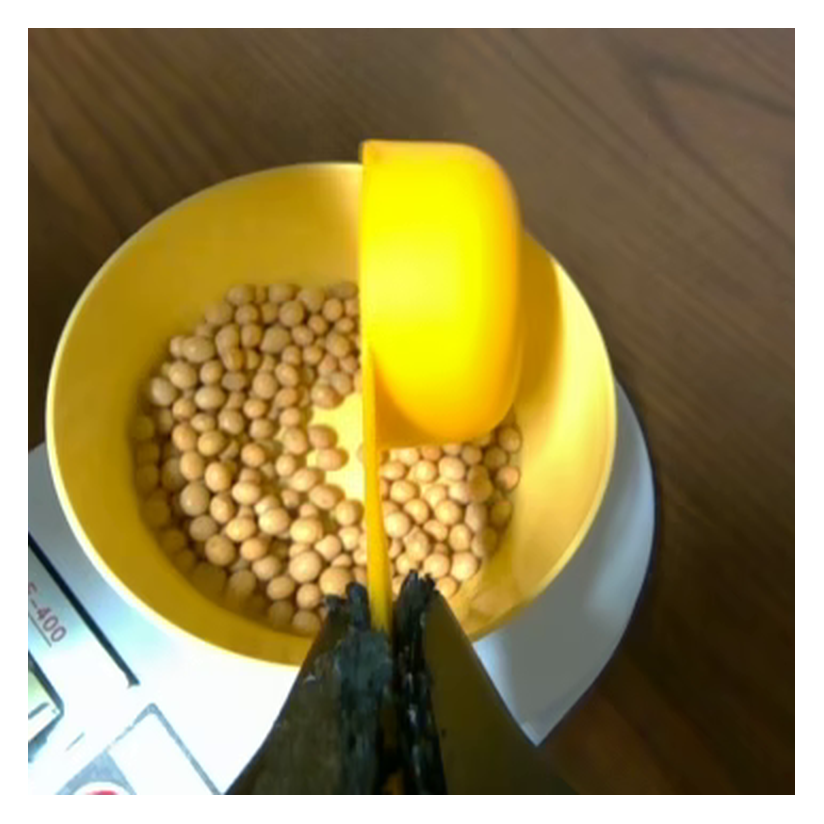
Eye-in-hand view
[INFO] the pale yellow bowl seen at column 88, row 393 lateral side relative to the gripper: left
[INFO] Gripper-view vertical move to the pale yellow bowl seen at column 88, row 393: up
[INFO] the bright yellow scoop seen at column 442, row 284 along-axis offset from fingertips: 0.051 meters
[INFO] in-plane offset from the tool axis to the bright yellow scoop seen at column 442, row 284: right by 0.013 meters and up by 0.040 meters
